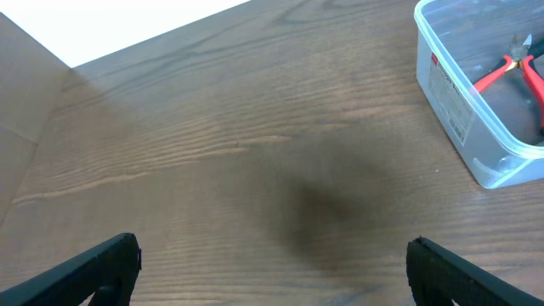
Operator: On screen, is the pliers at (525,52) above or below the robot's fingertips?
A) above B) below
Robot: A
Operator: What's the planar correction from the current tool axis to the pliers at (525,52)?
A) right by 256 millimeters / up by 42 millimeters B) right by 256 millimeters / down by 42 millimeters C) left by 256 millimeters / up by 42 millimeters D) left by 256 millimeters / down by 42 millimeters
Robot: A
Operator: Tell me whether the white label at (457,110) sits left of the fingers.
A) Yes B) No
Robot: B
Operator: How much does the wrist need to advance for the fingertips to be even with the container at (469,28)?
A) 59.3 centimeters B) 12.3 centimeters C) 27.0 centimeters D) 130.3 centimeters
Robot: C
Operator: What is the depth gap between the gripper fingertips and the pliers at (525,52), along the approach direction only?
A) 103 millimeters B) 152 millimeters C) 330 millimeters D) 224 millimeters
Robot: D
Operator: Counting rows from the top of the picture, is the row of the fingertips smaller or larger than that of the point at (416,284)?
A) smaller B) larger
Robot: A
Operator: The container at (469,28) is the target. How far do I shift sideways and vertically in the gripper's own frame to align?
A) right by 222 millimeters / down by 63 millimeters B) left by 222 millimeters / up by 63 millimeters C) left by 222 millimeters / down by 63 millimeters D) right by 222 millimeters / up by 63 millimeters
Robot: D
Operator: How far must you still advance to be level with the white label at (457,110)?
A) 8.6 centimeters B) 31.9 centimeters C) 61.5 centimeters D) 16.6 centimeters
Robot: D
